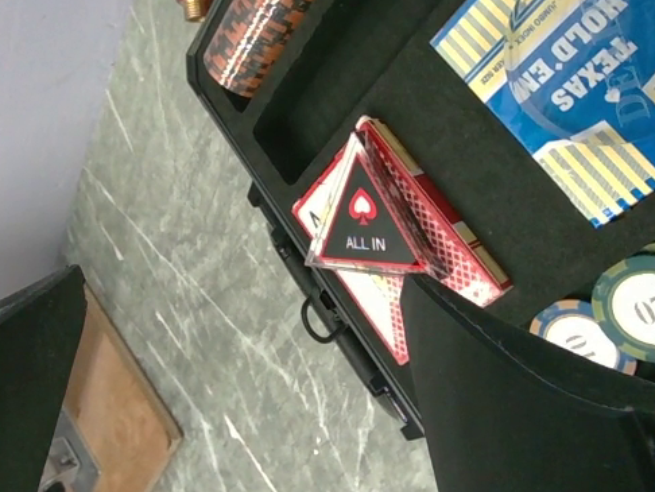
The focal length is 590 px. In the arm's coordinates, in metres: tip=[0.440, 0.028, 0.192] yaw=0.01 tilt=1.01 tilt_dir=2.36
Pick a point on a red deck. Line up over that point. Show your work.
Red deck: pixel (435, 232)
Spot straight below the gripper: (481, 209)
Gap right in the image: about -0.014 m
Gap up in the image: about -0.010 m
Image right, in the arm's axes = (cos(yaw), sin(yaw)) = (cos(0.01), sin(0.01)) = (1.000, 0.010)
Image up, in the arm's axes = (-sin(yaw), cos(yaw)) = (-0.010, 1.000)
Move = gap right * image right + gap up * image up = -0.014 * (1.000, 0.010) + (-0.010) * (-0.010, 1.000) = (-0.014, -0.010) m
Target = tip + move = (0.440, 0.028) + (-0.014, -0.010) = (0.426, 0.018) m
Distance to move = sqrt((-0.014)^2 + (-0.010)^2) = 0.017 m
Lined up before moving (within 0.02 m)? 0.017 < 0.02, so yes
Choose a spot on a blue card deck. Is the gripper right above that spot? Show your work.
Blue card deck: pixel (611, 90)
Spot straight below the gripper: (481, 209)
Gap right in the image: about 0.044 m
Gap up in the image: about 0.048 m
Image right, in the arm's axes = (cos(yaw), sin(yaw)) = (cos(0.01), sin(0.01)) = (1.000, 0.010)
Image up, in the arm's axes = (-sin(yaw), cos(yaw)) = (-0.010, 1.000)
Move = gap right * image right + gap up * image up = 0.044 * (1.000, 0.010) + 0.048 * (-0.010, 1.000) = (0.044, 0.048) m
Target = tip + move = (0.440, 0.028) + (0.044, 0.048) = (0.484, 0.076) m
Distance to move = sqrt(0.044^2 + 0.048^2) = 0.065 m
Lined up (within 0.02 m)? 0.065 >= 0.02, so no
